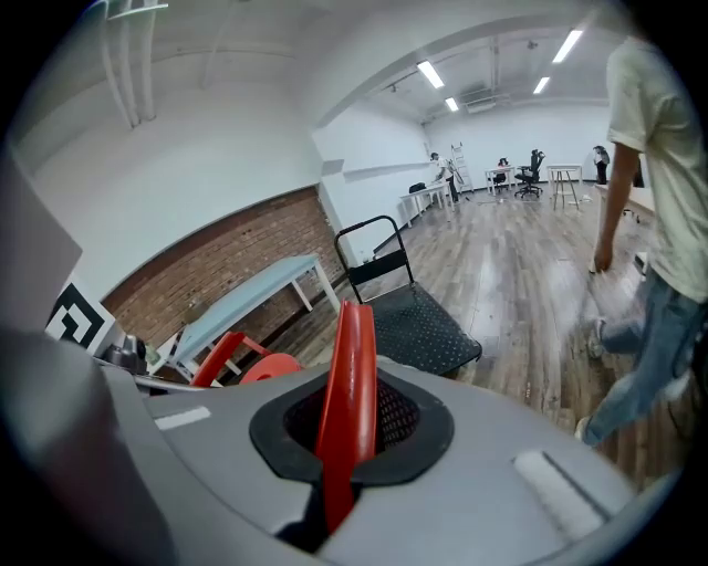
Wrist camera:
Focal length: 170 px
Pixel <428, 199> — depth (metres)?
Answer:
4.792 m
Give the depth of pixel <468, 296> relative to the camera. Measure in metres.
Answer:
1.225 m
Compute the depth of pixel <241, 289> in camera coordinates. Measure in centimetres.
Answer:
127.5 cm
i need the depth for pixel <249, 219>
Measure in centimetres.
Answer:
151.9 cm
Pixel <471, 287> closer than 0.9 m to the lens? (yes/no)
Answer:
no
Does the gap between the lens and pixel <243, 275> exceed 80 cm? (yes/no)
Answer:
yes
